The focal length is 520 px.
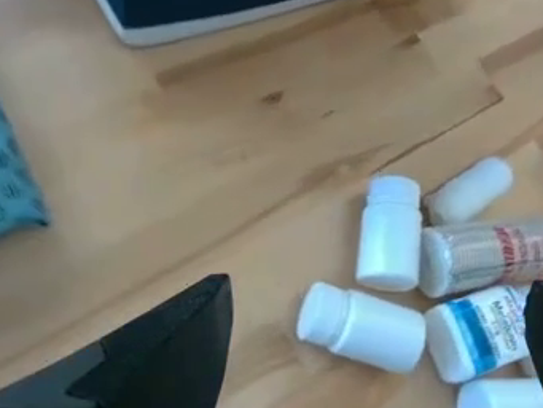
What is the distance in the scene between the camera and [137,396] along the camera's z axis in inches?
2.65

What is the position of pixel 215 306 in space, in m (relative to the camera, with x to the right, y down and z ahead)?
(-0.010, 0.018, 0.094)

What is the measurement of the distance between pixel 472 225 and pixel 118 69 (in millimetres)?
261

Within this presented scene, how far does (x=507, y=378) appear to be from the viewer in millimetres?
348

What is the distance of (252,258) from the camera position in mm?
336

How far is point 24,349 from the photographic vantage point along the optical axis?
0.942 ft

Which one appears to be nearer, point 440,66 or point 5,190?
point 5,190

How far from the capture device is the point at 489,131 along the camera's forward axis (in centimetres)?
43.0

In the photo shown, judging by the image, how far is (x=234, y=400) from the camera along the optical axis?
1.000ft

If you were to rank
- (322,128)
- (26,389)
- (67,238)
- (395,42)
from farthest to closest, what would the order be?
(395,42), (322,128), (67,238), (26,389)

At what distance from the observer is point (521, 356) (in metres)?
0.321

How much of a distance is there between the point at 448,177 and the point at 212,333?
347mm

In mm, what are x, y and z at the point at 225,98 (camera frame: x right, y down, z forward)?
(-31, -74, 369)

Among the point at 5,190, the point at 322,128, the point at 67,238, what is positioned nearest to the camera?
the point at 5,190

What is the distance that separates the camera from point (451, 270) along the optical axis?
325 mm

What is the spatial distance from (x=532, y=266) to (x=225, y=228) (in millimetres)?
215

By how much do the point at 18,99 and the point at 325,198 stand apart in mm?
202

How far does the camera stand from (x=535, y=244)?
0.345m

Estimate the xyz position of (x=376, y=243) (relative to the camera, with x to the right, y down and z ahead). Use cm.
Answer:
(6.9, 2.5, 33.1)

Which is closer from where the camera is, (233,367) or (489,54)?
(233,367)

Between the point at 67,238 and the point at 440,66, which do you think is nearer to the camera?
the point at 67,238

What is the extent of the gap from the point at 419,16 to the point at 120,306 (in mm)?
346

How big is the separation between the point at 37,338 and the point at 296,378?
0.147 metres
